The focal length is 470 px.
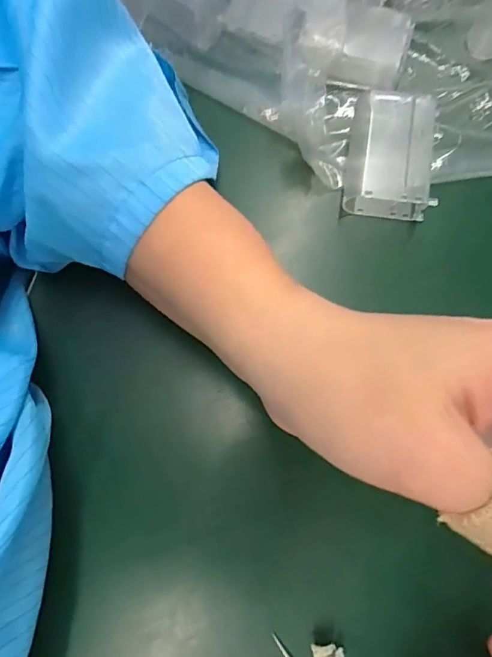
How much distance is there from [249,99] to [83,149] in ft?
0.403

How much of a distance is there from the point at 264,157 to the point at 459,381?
178mm

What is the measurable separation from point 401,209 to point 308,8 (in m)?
0.111

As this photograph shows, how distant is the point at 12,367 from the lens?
18.2cm

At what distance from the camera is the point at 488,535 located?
117mm

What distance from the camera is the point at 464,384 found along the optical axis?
0.408 feet

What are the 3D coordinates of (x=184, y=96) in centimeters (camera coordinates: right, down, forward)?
(-3.2, -12.0, 24.5)

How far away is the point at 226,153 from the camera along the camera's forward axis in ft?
0.864

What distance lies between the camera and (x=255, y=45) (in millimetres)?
258

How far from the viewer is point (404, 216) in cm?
24.2

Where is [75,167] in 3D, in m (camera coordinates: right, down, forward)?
(-0.060, -0.056, 0.165)

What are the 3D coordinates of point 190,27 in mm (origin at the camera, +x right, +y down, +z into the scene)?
(-30, -162, 255)

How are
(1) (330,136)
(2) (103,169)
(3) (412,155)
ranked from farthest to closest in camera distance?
(1) (330,136) > (3) (412,155) > (2) (103,169)

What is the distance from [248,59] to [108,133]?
0.127 metres

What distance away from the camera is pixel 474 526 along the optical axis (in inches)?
4.62

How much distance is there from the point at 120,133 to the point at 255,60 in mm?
122

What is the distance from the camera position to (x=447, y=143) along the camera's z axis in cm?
24.6

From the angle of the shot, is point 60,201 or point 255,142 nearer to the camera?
point 60,201

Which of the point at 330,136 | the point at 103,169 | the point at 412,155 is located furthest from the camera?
the point at 330,136

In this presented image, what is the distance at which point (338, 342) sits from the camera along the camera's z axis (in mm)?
134

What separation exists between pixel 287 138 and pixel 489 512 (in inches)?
8.04

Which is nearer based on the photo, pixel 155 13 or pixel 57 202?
pixel 57 202

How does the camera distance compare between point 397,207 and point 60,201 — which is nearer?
point 60,201
